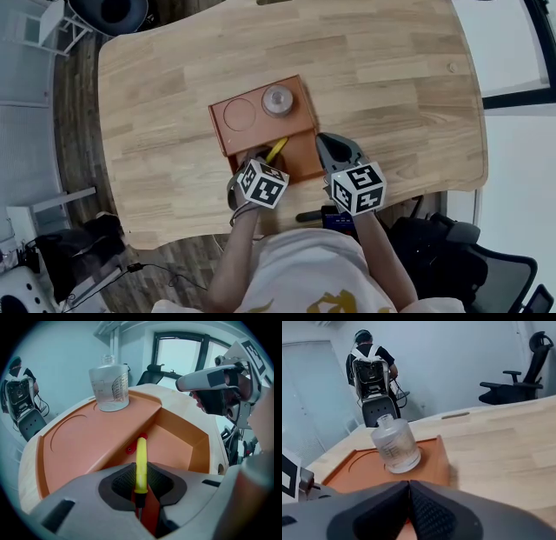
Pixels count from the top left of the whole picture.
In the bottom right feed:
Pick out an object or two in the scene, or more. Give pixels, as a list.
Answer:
- person (383, 356)

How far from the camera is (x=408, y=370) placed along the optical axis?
2.05 meters

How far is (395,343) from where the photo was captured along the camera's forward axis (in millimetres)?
1861

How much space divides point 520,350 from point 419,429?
1755 mm

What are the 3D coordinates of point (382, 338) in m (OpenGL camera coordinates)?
(-0.632, 1.625, -1.861)

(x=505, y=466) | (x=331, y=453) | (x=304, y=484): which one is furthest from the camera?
(x=331, y=453)

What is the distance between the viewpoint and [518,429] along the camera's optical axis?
30.3 cm

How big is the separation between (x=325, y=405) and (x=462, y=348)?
97.11 inches

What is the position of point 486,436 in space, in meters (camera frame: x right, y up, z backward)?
(0.183, -0.018, -0.333)

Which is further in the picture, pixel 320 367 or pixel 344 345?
pixel 344 345

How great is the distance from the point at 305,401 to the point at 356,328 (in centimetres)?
169.8

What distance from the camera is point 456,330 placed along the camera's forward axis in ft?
4.93

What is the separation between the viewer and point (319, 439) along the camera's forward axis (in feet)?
5.92

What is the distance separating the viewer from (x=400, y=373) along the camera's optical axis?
2.12 meters

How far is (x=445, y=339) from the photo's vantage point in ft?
5.32

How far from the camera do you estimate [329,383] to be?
77.83 inches

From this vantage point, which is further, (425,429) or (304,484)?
(425,429)

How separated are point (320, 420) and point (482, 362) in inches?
108.93
